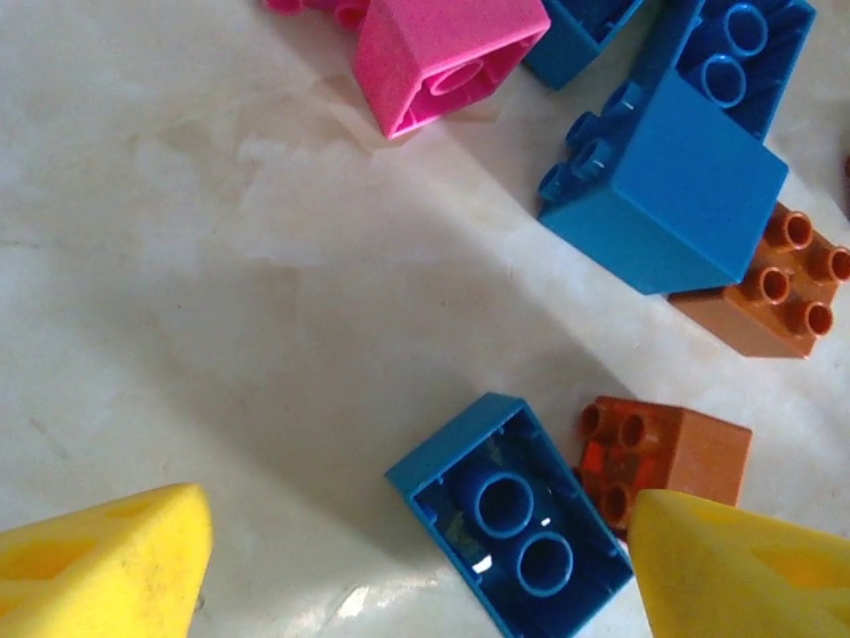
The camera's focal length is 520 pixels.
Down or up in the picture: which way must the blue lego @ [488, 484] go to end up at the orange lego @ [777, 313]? Up
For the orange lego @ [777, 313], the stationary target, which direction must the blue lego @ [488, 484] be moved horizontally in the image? Right
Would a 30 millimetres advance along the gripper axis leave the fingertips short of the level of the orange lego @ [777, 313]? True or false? True
